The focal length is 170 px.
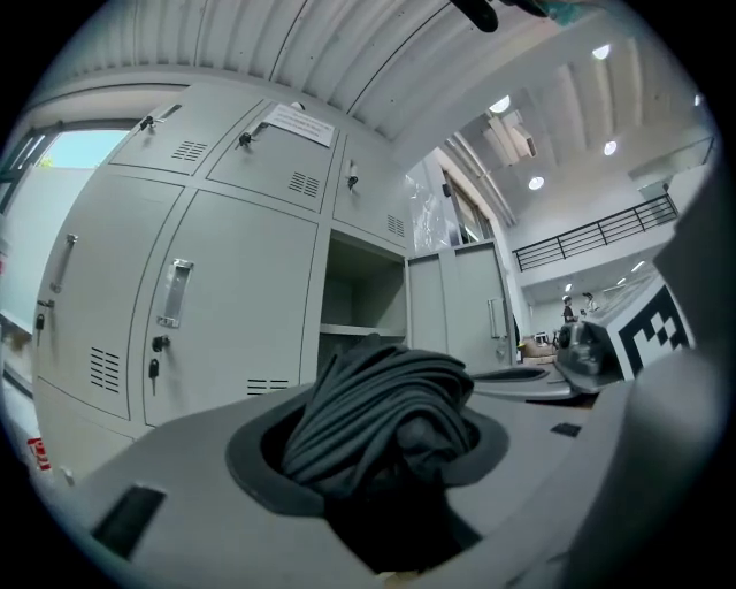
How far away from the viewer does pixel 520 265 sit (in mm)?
5113

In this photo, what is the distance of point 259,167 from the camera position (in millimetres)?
300

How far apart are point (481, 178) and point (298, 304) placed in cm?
618.7

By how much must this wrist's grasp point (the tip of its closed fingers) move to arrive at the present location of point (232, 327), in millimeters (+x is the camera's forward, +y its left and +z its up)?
(118, 215, -3)

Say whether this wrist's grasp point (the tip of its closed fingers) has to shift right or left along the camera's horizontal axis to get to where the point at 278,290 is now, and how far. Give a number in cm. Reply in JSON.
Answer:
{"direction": "left", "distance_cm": 16.0}

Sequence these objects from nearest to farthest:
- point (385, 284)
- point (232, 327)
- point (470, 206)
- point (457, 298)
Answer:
point (232, 327) → point (457, 298) → point (385, 284) → point (470, 206)

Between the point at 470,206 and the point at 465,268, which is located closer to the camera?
the point at 465,268

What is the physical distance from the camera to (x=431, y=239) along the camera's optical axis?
0.792 metres

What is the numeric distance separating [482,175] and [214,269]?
20.383 ft

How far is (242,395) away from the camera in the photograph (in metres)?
0.210

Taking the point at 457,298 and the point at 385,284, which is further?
the point at 385,284

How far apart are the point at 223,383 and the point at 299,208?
0.352 meters

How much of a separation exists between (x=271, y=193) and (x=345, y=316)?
0.580m

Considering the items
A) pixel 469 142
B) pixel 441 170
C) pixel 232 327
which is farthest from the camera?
pixel 469 142

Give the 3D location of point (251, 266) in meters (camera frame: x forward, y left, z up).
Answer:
(0.262, 0.196, 0.042)

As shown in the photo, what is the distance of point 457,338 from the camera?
373 mm

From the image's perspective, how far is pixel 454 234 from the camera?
6.897ft

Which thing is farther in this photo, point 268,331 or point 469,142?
point 469,142

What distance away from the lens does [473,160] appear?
3638 millimetres

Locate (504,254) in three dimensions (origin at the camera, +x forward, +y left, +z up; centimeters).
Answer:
(498.1, -471.0, 124.9)

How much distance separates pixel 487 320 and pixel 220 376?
0.523m

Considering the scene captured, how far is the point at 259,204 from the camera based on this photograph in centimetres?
28.9

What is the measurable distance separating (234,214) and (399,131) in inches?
69.73

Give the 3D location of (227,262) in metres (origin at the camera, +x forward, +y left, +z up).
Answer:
(0.239, 0.230, 0.047)

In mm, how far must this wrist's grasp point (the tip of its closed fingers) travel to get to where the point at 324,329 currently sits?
278

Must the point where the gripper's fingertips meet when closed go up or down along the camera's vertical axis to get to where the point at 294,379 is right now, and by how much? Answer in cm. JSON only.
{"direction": "down", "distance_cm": 9.5}

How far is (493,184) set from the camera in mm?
4234
